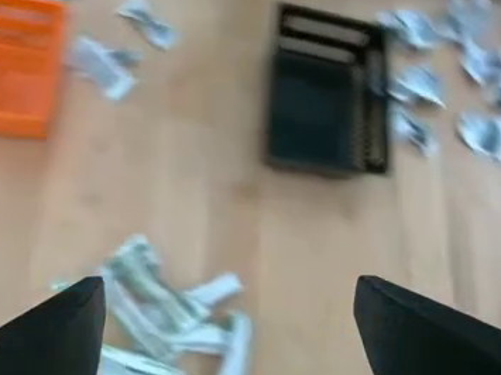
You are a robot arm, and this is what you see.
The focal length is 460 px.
the small white packet at column 161, row 35 approach depth from fingertips: 38.1 centimeters
TCP correction for the small white packet at column 161, row 35: Left 3.5 centimeters, up 6.5 centimeters
